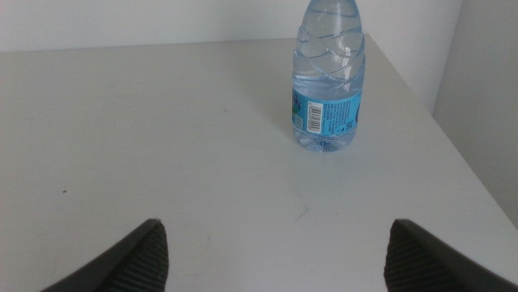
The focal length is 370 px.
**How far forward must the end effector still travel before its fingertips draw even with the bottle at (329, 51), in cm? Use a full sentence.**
The axial distance from the jaws to the bottle at (329, 51) is 21.7 centimetres.

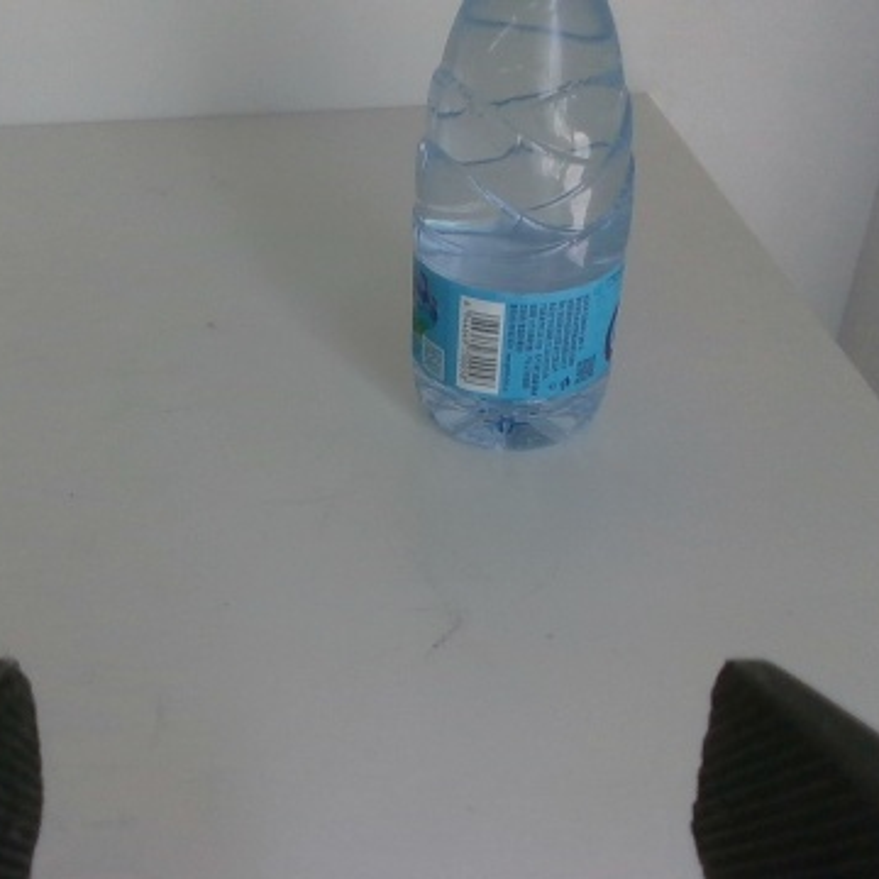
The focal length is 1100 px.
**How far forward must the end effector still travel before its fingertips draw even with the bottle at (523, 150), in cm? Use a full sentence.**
The axial distance from the jaws to the bottle at (523, 150) is 21.6 centimetres.

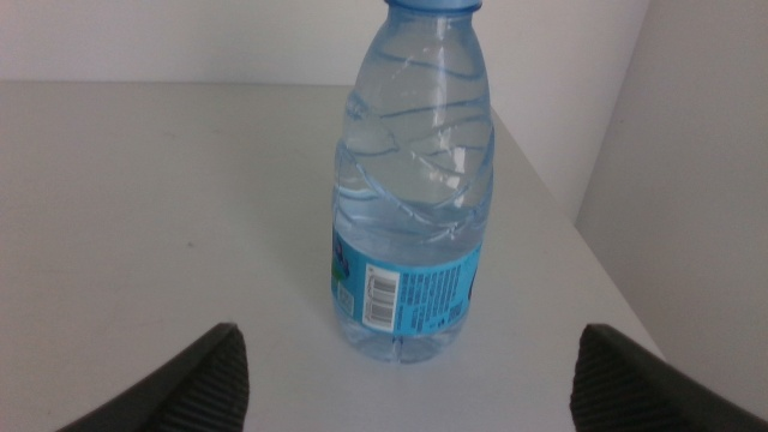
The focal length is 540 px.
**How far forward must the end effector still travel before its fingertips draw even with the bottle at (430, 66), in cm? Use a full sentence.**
The axial distance from the jaws to the bottle at (430, 66) is 9.2 centimetres.

